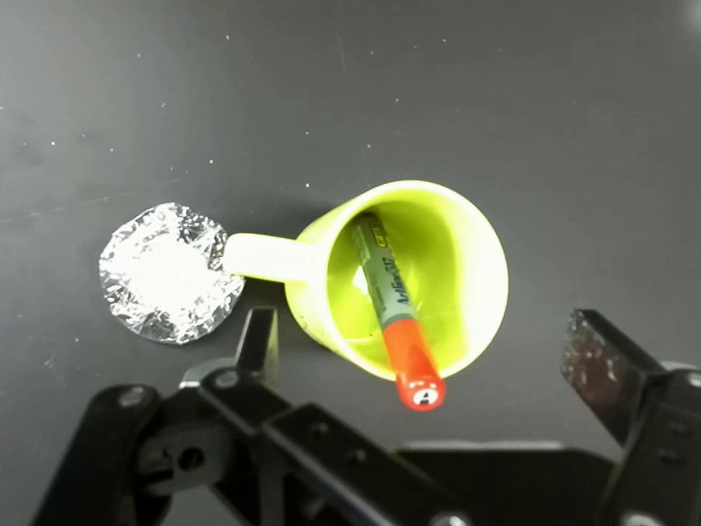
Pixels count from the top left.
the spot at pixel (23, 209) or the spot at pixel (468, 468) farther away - The spot at pixel (23, 209)
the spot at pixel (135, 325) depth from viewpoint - 0.267 m
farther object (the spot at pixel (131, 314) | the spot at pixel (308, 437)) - The spot at pixel (131, 314)
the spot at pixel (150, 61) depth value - 0.291 m
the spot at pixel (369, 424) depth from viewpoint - 0.323 m
